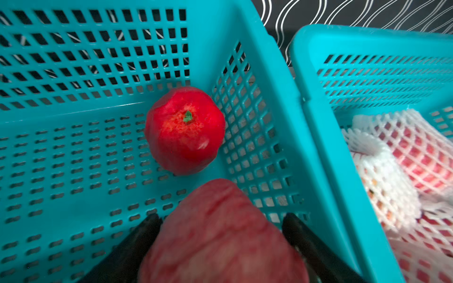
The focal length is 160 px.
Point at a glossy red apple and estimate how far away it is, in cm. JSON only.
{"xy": [184, 130], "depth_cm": 11.7}
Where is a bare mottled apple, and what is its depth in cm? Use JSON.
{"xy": [221, 242], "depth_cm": 6.5}
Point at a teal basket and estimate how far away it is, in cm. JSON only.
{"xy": [73, 146], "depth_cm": 15.7}
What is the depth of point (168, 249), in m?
0.067
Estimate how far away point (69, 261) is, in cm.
13.0
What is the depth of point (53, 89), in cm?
14.9
